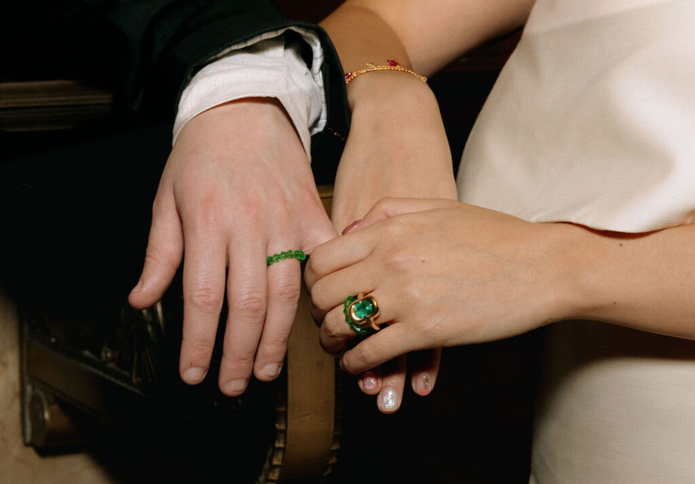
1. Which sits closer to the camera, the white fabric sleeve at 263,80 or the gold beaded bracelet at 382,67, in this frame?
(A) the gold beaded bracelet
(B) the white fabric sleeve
B
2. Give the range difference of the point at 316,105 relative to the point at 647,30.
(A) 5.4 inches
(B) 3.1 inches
B
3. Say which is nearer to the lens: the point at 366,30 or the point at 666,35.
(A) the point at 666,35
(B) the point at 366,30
A
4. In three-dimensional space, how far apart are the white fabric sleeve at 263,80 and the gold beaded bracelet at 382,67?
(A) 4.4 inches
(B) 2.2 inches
A
